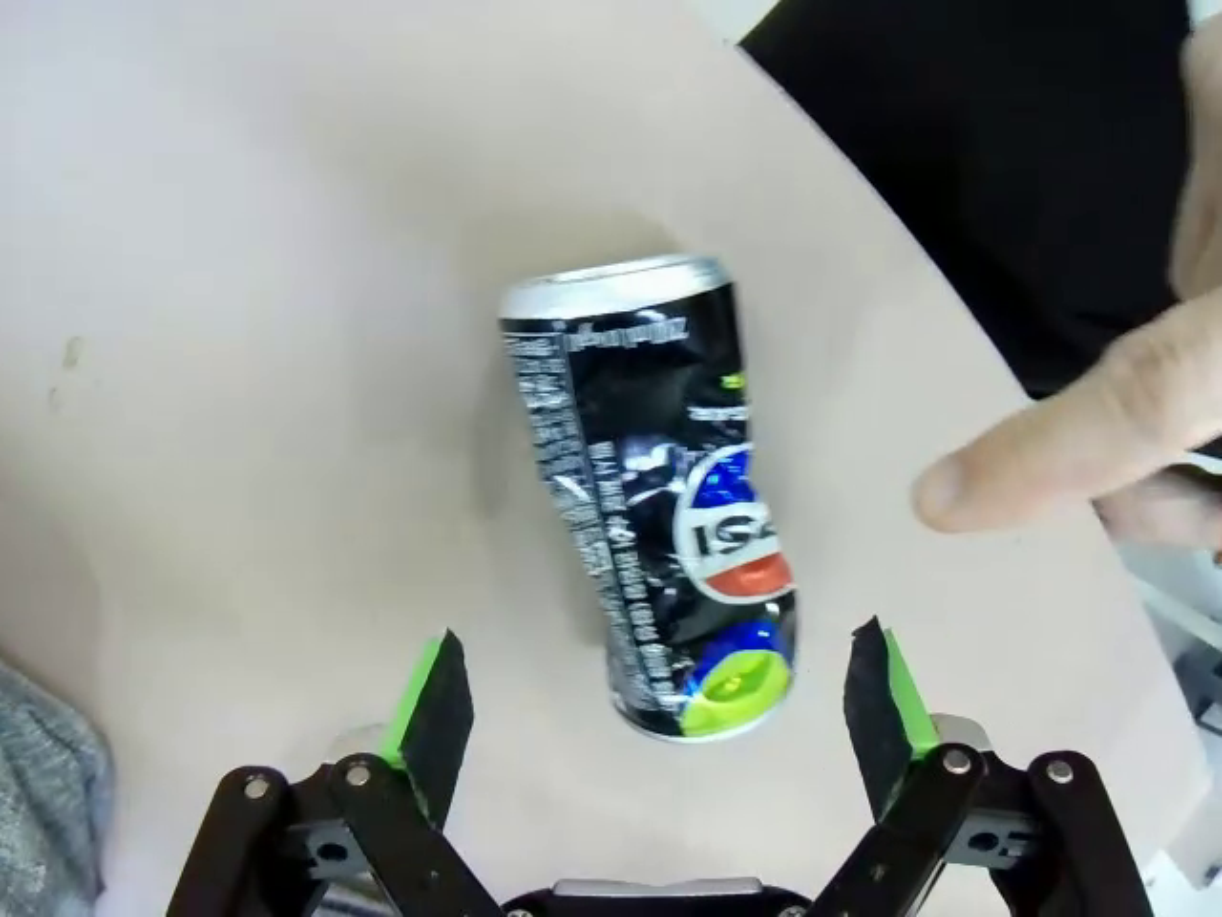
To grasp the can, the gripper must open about 4 centimetres.
